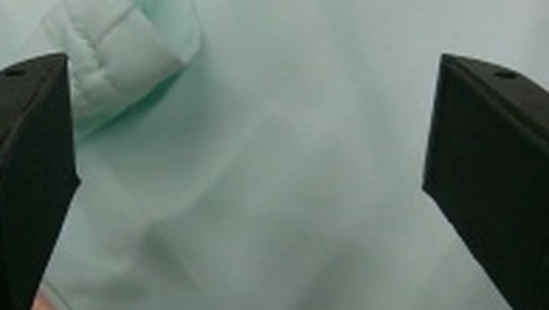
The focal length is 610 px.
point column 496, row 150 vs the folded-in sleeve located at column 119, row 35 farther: The folded-in sleeve located at column 119, row 35.
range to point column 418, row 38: 15.4 cm.
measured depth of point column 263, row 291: 12.9 cm.
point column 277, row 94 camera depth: 14.5 cm.
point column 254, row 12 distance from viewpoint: 15.2 cm.
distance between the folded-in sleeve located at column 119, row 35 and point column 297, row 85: 4.7 cm.
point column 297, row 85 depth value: 14.6 cm.
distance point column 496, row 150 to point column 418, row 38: 7.3 cm.
